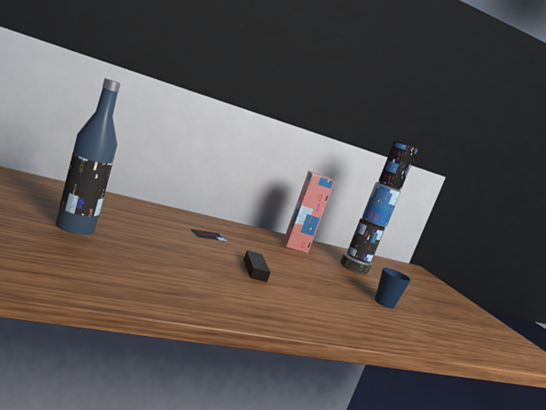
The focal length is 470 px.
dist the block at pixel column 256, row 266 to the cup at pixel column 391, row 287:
330 millimeters
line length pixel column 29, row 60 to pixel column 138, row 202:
443 millimeters
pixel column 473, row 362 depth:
970 millimeters
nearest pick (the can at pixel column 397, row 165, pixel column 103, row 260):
Pixel column 103, row 260
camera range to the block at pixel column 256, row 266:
1013 millimeters
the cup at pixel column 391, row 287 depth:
1103 millimeters
